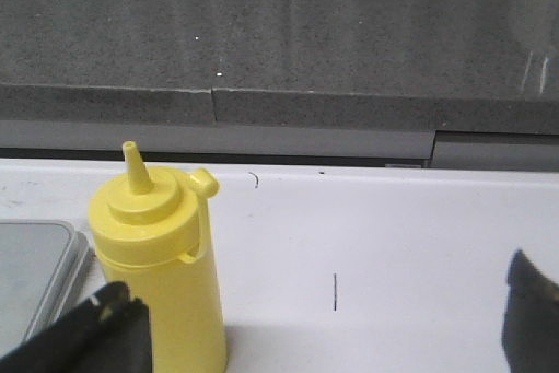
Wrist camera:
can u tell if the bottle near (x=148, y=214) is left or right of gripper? left
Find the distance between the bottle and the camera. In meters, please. 0.273 m
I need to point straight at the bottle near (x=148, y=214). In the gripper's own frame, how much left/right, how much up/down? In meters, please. left by 0.087 m, down by 0.047 m
